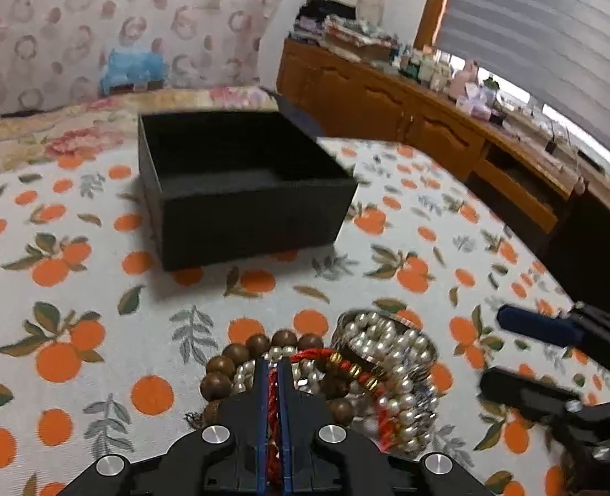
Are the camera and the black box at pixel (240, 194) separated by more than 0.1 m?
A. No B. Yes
B. Yes

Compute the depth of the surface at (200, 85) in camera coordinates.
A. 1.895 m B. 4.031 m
A. 1.895 m

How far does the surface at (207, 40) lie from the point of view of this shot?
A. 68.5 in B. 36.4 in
A. 68.5 in

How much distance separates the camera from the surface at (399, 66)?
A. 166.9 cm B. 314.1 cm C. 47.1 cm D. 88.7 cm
A. 166.9 cm

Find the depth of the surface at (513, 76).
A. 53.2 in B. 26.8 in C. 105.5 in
A. 53.2 in

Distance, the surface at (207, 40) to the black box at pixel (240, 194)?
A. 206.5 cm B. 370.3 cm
A. 206.5 cm

